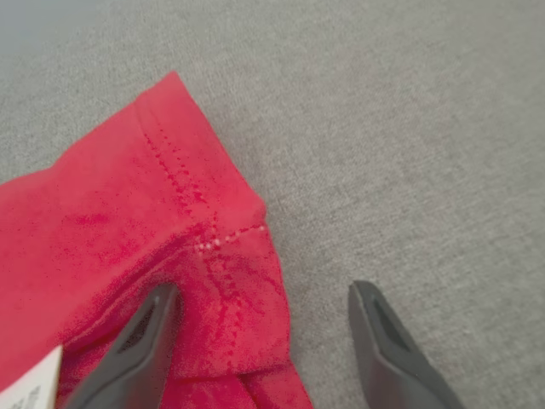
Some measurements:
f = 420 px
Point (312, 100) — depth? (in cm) 15.3 cm
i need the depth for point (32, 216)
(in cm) 13.2 cm
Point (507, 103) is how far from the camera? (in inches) 5.2 in
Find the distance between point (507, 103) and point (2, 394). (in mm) 160 mm
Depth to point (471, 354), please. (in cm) 9.3 cm
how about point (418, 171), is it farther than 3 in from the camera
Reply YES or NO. YES
